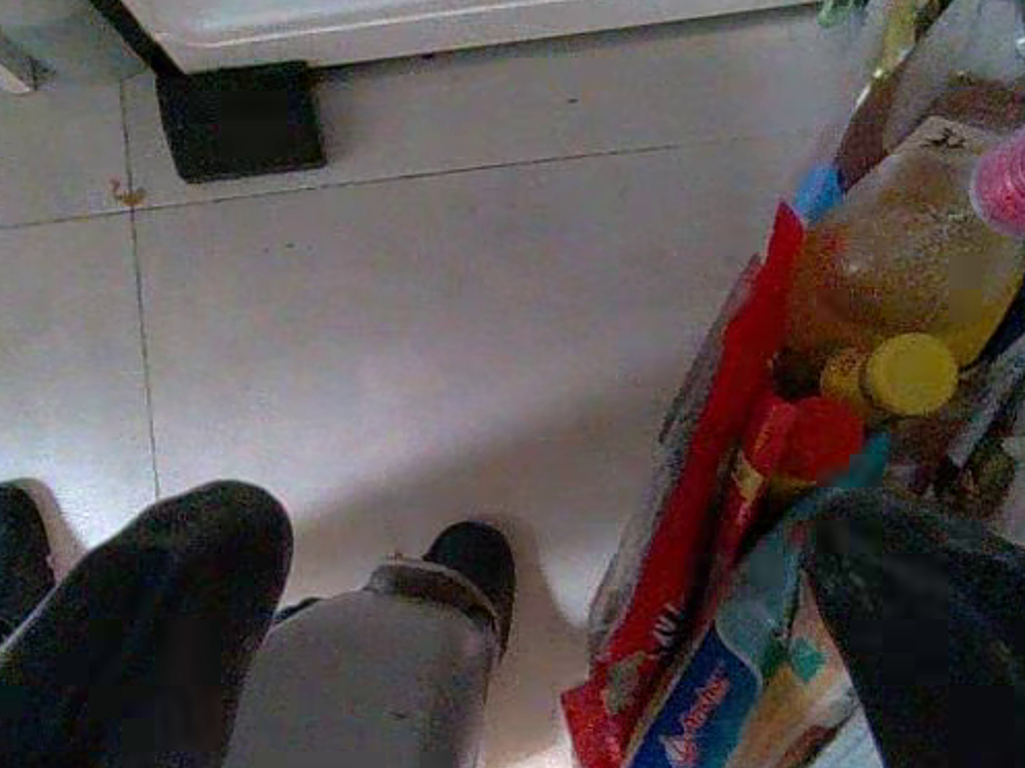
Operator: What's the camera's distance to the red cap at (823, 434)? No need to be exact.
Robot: about 10 inches
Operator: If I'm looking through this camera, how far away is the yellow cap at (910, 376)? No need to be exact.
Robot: about 9 inches
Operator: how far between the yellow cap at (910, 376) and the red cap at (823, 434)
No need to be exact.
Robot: about 1 inch
